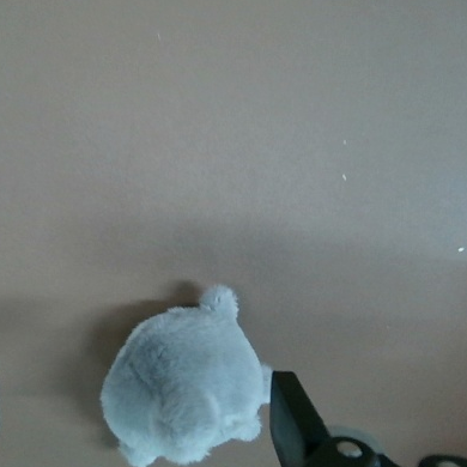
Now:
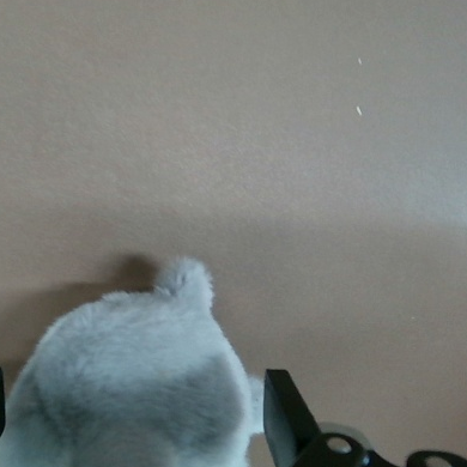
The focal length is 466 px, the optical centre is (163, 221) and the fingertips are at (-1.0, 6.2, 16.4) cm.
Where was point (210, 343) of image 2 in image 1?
[236, 339]
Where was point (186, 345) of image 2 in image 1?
[222, 342]
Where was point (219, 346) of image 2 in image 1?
[242, 342]
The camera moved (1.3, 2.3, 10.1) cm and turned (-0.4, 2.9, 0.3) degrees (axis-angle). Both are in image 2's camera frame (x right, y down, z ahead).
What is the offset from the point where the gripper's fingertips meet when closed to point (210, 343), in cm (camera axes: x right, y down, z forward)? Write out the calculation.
In image 1: (236, 339)
Lens distortion: small
Without the rotation = (236, 339) rotated by (0.4, -2.9, -0.3) degrees = (213, 334)
Shift in y = 334 - 343 = -9 px, too small to triangulate
Depth by eye ≈ 15.7 cm
Right of the camera = (x - centre x) * depth / focal length = (210 - 163) * 15.7 / 466 = 1.6 cm
Down from the camera = (y - centre y) * depth / focal length = (343 - 221) * 15.7 / 466 = 4.1 cm
Offset = (right, down, depth) - fingertips = (1.6, 4.1, 15.7) - (-1.0, 6.2, 16.4) = (2.6, -2.1, -0.7) cm
Would the fingertips close on that exact spot? no
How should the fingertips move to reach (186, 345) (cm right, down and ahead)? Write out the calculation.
In image 1: (222, 342)
Lens distortion: small, but the shift is too small to rely on once the turn is undone
Depth by eye ≈ 15.3 cm
Right of the camera = (x - centre x) * depth / focal length = (186 - 163) * 15.3 / 466 = 0.8 cm
Down from the camera = (y - centre y) * depth / focal length = (345 - 221) * 15.3 / 466 = 4.1 cm
Offset = (right, down, depth) - fingertips = (0.8, 4.1, 15.3) - (-1.0, 6.2, 16.4) = (1.8, -2.1, -1.1) cm
Would the fingertips close on that exact spot? no
